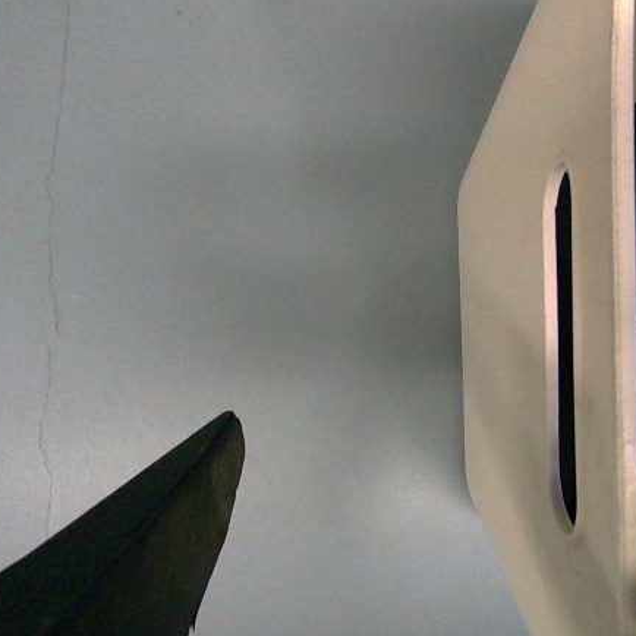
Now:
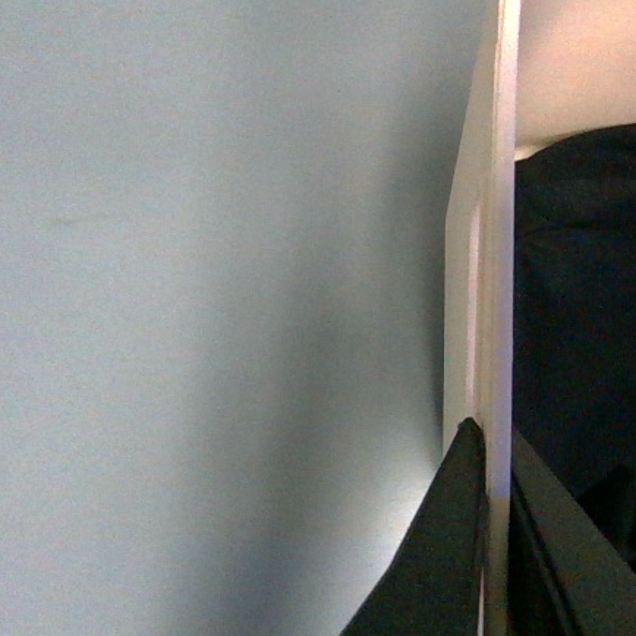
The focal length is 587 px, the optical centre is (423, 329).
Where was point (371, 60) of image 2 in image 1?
out of view
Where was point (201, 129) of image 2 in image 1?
[128, 39]
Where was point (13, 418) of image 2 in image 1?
out of view
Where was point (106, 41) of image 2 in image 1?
out of view
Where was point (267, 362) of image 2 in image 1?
[213, 315]
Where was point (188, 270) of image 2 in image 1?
[116, 207]
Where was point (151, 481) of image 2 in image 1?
[79, 452]
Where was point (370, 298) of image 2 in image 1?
[331, 241]
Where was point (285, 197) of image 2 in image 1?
[230, 122]
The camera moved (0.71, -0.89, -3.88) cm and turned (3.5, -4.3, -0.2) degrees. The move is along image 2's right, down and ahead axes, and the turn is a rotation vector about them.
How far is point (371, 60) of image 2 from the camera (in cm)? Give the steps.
In image 1: out of view, so can't triangulate
Depth by eye ≈ 36.8 cm
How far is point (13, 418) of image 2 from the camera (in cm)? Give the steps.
In image 1: out of view, so can't triangulate
Depth by eye ≈ 33.7 cm
